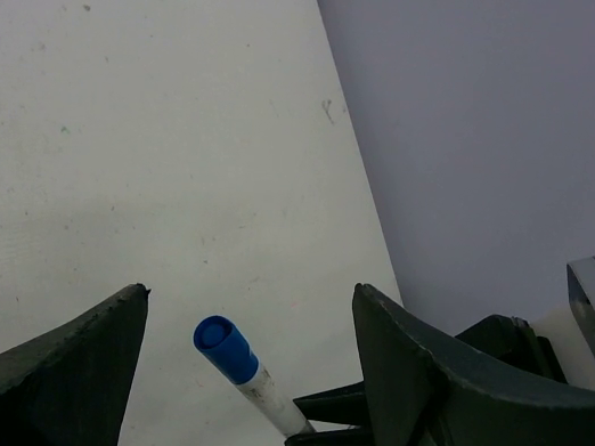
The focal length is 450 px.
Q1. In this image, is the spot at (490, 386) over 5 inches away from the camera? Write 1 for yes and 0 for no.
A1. 0

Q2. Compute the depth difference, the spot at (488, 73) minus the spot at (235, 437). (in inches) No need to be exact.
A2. ~14 inches.

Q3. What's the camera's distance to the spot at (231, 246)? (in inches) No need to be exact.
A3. ~18 inches.

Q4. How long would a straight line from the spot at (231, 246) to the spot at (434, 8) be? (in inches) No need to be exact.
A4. ~24 inches.

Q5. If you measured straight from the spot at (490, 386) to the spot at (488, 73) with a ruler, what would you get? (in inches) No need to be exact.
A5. ~31 inches.

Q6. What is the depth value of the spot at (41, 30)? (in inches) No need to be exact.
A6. ~13 inches.

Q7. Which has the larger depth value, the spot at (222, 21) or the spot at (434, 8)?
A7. The spot at (434, 8).

